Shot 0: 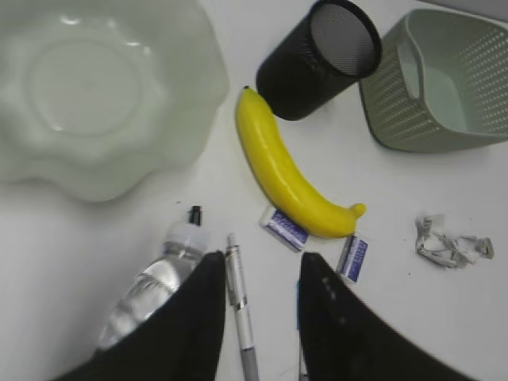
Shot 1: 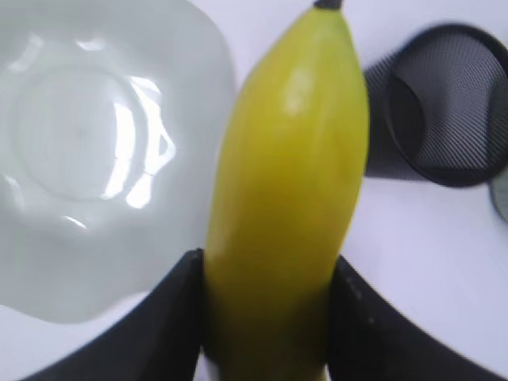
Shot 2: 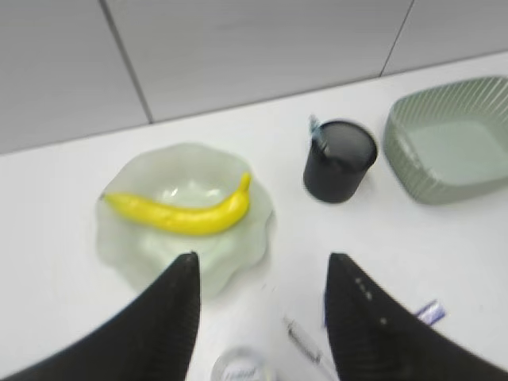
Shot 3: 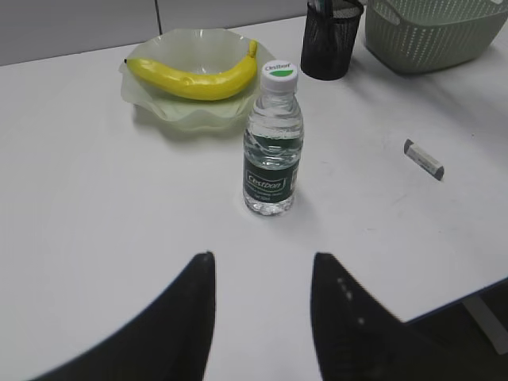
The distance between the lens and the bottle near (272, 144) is 35.5 centimeters.
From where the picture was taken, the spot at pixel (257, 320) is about 35.5 centimeters away.
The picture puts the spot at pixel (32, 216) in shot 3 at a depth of 42.3 centimeters.
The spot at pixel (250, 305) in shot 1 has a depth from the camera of 8.9 centimeters.
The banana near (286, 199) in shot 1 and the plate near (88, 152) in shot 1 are 21.7 centimeters apart.
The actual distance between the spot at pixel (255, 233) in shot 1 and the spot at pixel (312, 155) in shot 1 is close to 2.1 centimeters.
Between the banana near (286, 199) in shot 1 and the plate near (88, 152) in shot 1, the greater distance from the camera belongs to the plate.
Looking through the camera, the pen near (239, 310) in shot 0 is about 33.4 centimeters away.
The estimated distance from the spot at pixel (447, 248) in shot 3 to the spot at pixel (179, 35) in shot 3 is 46.1 centimeters.
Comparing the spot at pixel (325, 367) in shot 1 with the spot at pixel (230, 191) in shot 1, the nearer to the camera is the spot at pixel (230, 191) in shot 1.
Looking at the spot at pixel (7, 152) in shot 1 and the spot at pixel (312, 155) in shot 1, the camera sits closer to the spot at pixel (312, 155) in shot 1.
